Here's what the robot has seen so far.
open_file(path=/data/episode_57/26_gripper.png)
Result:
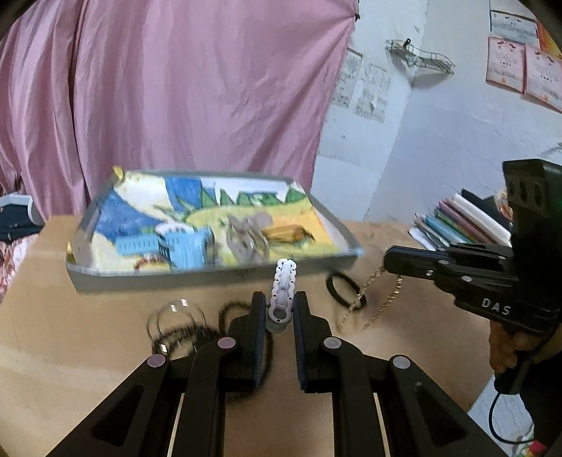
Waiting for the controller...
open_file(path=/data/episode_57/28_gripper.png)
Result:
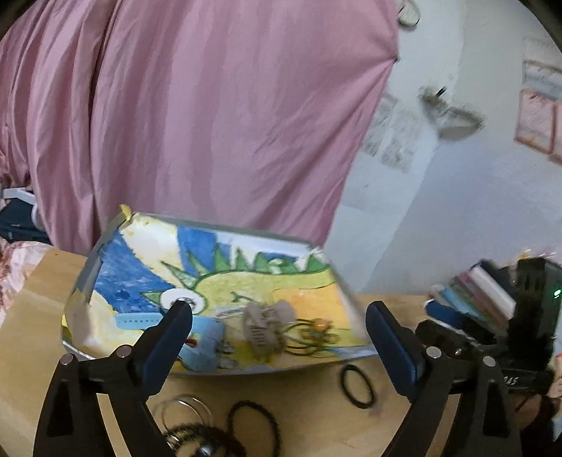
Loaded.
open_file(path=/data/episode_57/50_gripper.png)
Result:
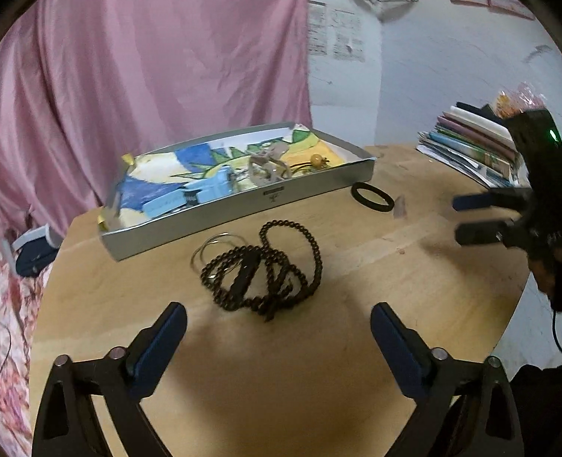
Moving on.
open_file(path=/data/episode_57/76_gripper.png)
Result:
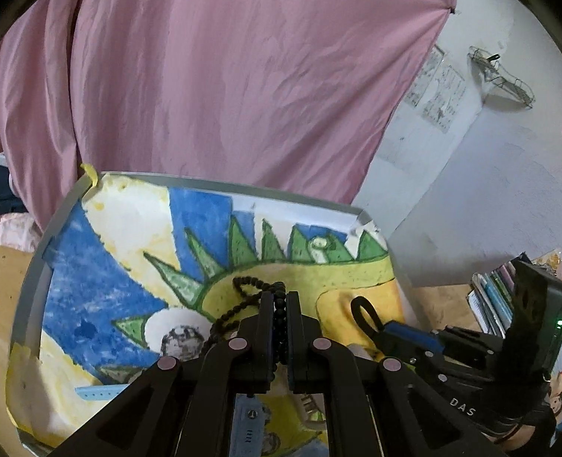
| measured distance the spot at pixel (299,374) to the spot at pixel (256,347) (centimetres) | 1.9 |
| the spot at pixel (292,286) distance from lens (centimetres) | 20.9 |
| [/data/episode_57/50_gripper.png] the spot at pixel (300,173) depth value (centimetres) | 31.9 |
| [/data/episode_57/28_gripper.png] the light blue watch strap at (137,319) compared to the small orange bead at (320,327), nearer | light blue watch strap |
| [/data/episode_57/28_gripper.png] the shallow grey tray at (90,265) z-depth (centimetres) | 19.4 |
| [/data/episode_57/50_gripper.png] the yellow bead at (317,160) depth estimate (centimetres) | 30.3 |
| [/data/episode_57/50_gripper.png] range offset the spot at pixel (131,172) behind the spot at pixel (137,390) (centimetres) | 29.0 |
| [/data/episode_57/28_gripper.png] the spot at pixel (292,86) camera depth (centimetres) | 62.2 |
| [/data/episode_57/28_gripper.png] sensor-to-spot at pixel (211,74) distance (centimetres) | 57.6 |
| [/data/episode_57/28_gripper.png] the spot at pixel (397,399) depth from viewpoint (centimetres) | 20.1 |
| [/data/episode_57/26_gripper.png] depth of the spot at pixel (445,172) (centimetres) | 81.6 |
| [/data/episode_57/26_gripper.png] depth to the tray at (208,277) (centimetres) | 20.8 |
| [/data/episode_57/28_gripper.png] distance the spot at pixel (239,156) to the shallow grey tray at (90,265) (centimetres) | 59.7 |
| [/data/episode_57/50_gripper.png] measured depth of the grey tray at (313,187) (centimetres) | 26.1 |
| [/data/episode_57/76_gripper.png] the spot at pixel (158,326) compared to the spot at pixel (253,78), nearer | spot at pixel (158,326) |
